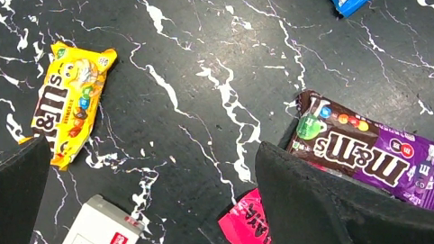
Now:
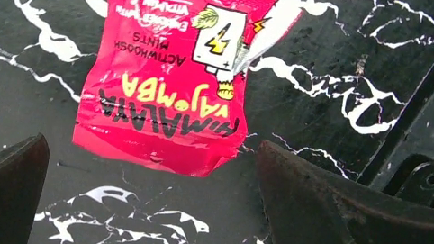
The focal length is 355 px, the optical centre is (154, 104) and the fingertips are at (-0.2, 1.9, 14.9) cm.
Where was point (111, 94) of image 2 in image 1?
[255, 209]
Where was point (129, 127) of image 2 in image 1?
[252, 231]
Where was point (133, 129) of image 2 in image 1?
[254, 234]
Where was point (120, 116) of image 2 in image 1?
[251, 223]
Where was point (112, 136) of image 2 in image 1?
[241, 231]
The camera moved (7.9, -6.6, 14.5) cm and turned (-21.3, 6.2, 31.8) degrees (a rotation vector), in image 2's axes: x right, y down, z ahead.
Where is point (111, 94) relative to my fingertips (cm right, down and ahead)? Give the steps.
Match in image 1: (255, 209)
Lens distortion: small
With the camera's turn undone = (255, 209) rotated by (21.3, -6.2, -31.8) degrees = (218, 24)
Shift in x = 218 - 111 = 107 px
Pixels from centre = 218 - 154 = 64 px
Depth = (focal length × move right - pixels from centre × move ahead) / shift = (355 × 7.9 - 64 × 14.5) / 107 = (2804.5 - 928) / 107 = 1876.5 / 107 = 17.5 cm
Right of the camera = (x - centre x) × depth / focal length = (111 - 154) × 17.5 / 355 = -2.1 cm
Down from the camera = (y - centre y) × depth / focal length = (94 - 104) × 17.5 / 355 = -0.5 cm
From the fingertips = (right, down, depth) - fingertips = (-2.1, -0.5, 17.5) - (-0.2, 1.9, 14.9) = (-1.9, -2.4, 2.6) cm
Would the fingertips close on that exact spot? no
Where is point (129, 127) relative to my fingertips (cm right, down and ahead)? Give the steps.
Match in image 1: (252, 231)
Lens distortion: small
With the camera's turn undone = (252, 231) rotated by (21.3, -6.2, -31.8) degrees = (225, 43)
Shift in x = 225 - 129 = 96 px
Pixels from centre = 225 - 154 = 71 px
Depth = (focal length × move right - pixels from centre × move ahead) / shift = (355 × 7.9 - 71 × 14.5) / 96 = (2804.5 - 1029.5) / 96 = 1775 / 96 = 18.5 cm
Right of the camera = (x - centre x) × depth / focal length = (129 - 154) × 18.5 / 355 = -1.3 cm
Down from the camera = (y - centre y) × depth / focal length = (127 - 104) × 18.5 / 355 = 1.2 cm
From the fingertips = (right, down, depth) - fingertips = (-1.3, 1.2, 18.5) - (-0.2, 1.9, 14.9) = (-1.1, -0.7, 3.6) cm
Would the fingertips close on that exact spot? no
